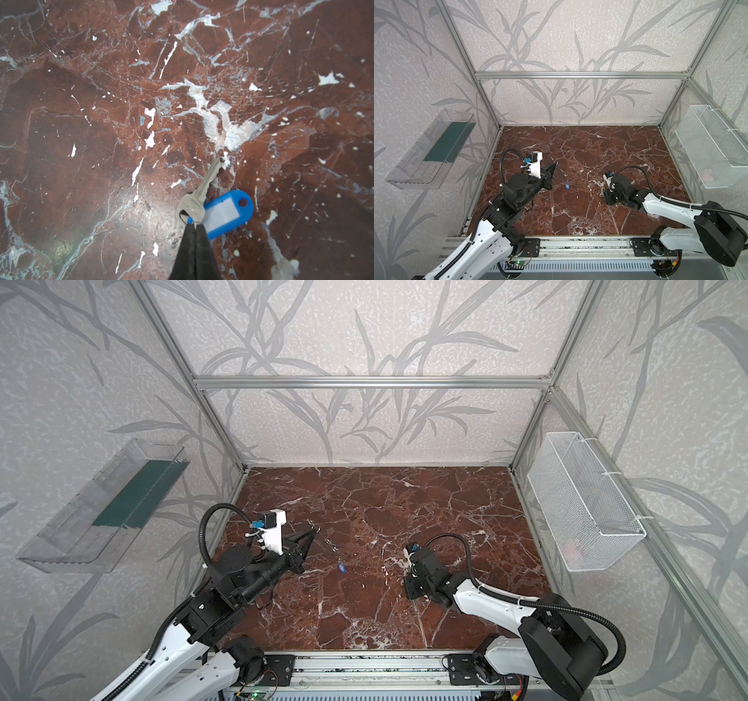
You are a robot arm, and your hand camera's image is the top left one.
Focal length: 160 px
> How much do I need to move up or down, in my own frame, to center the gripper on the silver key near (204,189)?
Approximately 0.6 centimeters up.
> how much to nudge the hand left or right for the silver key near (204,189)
Roughly 0.9 centimeters right for the silver key near (204,189).
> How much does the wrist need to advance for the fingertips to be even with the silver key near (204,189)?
Something like 2.7 centimeters.
